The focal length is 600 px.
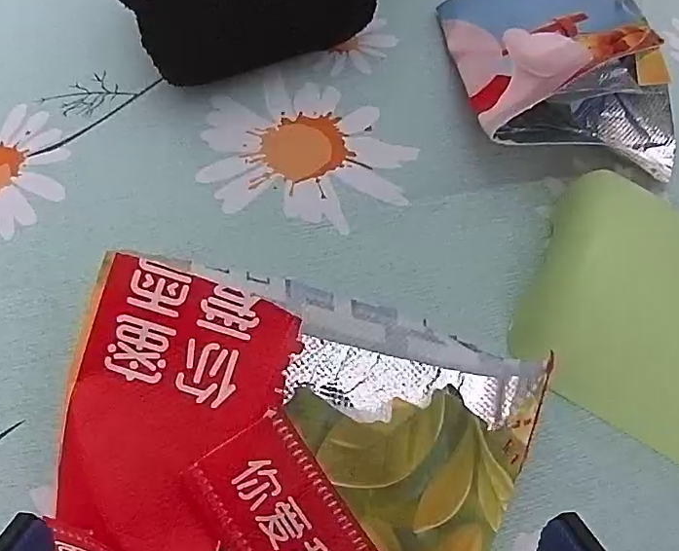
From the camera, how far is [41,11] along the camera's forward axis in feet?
0.711

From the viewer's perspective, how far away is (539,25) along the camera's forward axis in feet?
0.621

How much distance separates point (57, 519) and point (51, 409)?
3.4cm

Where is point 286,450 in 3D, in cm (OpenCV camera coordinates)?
(-1.2, 3.9, 13.2)

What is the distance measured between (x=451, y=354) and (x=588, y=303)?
0.131 ft

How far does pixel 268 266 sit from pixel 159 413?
54 mm

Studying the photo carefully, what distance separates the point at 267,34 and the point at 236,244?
6.7 cm

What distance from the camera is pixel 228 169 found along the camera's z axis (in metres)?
0.181

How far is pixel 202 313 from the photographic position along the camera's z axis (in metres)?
0.136

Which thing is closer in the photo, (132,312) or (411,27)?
(132,312)

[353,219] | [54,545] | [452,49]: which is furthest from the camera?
[452,49]

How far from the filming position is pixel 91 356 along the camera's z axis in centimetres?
12.8

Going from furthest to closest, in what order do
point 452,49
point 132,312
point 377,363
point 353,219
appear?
point 452,49, point 353,219, point 377,363, point 132,312

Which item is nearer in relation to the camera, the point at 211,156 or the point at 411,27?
the point at 211,156

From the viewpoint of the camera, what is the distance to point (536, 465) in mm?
147

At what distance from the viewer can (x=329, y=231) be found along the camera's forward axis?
172mm

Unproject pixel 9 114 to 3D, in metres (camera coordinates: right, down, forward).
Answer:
(-0.118, -0.062, 0.190)

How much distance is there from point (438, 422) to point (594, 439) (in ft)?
0.185

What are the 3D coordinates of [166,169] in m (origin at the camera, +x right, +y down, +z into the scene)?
(-0.053, -0.034, 0.180)

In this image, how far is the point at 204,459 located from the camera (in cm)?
12.3

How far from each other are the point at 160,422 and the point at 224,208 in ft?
0.230

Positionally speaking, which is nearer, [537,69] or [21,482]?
[21,482]

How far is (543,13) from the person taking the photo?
0.628 feet
